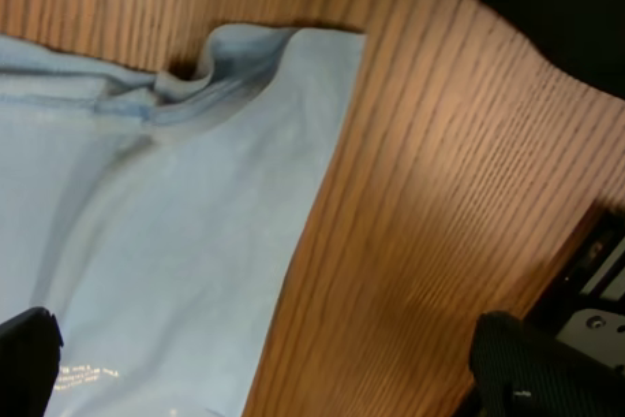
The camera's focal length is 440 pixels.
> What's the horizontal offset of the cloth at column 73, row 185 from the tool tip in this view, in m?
left: 0.11 m
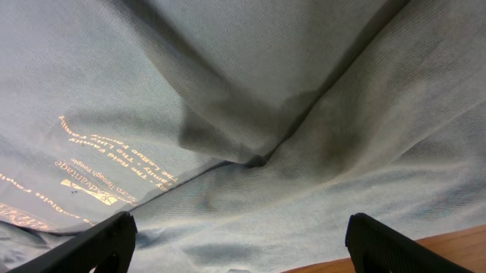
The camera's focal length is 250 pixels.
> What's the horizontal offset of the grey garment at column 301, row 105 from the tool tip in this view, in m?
right: 0.03 m
